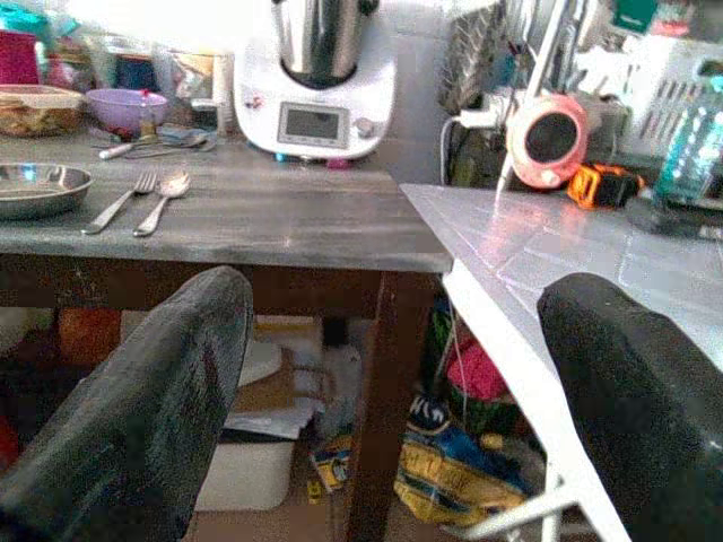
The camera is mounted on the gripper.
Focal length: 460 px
How much more remote from the camera is pixel (181, 228) than pixel (623, 315), in cm? A rough figure will do. Spell it out. Thirty-nine centimetres
For this image, determine the depth of pixel (567, 153). Answer in cm. A rough figure will do. Spell it out. Seventy-five centimetres
How far off is pixel (329, 106) from whoever took this picture, in cm? A rough figure will do. Spell it out. Eighty-one centimetres
Quick check: how far is pixel (181, 228) from pixel (329, 106), in cm? A rough figure will do. Spell it out. Forty-four centimetres
